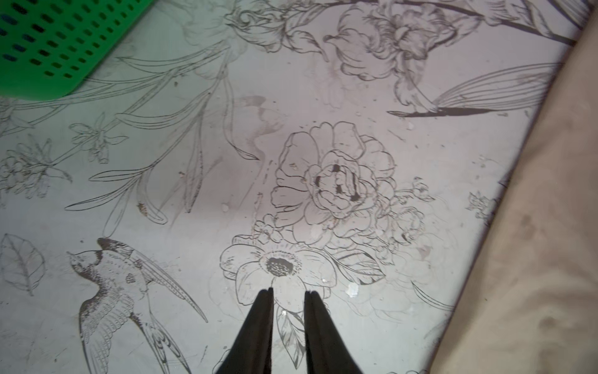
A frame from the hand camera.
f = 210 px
Tell me the horizontal and vertical moves to align the end effector with the green plastic basket at column 48, row 48.
a. 0.15 meters right; 0.10 meters up
b. 0.15 meters left; 0.10 meters down
c. 0.15 meters left; 0.10 meters up
d. 0.15 meters right; 0.10 meters down
Answer:
c
Robot self-check: advance 0.1 meters in gripper direction; still short of the beige t-shirt at column 533, row 243?
a. Yes
b. No
Answer:
b
can u tell if the beige t-shirt at column 533, row 243 is left or right of gripper
a. right
b. left
Answer:
a
